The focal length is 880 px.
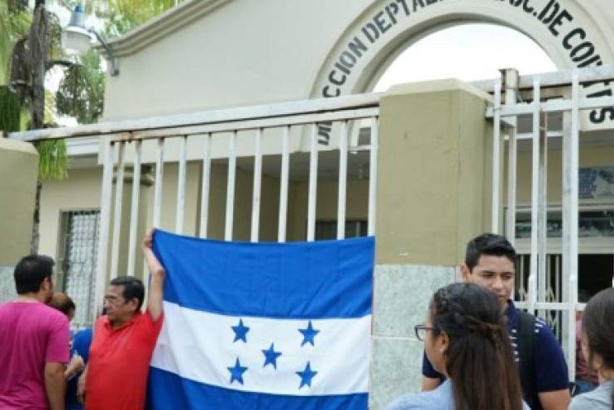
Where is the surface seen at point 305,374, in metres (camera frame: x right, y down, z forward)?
(-0.01, 0.87, 4.53)

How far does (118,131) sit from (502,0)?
15.6ft

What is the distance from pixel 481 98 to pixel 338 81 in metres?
5.72

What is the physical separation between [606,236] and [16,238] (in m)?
6.50

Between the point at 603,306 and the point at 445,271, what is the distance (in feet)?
4.57

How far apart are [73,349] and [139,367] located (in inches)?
28.9

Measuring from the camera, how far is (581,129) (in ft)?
22.1

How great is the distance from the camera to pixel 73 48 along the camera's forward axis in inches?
382

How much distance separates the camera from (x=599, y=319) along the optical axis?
8.73 feet

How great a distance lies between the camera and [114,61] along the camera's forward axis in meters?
11.5

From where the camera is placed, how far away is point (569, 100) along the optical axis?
13.3 ft

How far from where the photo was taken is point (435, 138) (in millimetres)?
4122

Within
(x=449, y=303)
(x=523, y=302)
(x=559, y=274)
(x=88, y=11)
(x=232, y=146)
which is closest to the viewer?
(x=449, y=303)

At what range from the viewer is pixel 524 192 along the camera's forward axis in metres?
9.88

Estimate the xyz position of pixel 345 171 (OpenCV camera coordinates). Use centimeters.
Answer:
(20, -17, 453)

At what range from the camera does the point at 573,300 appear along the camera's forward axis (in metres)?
3.79

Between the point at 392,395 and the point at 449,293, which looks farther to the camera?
the point at 392,395

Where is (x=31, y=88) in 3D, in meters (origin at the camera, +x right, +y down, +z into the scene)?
(-2.68, -1.13, 8.73)

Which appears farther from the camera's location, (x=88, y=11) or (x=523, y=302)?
(x=88, y=11)

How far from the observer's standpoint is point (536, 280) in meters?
4.06

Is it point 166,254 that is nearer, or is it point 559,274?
point 166,254

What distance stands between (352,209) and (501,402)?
31.5ft

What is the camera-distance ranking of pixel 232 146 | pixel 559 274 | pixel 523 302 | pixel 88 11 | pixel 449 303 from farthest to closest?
1. pixel 88 11
2. pixel 559 274
3. pixel 232 146
4. pixel 523 302
5. pixel 449 303
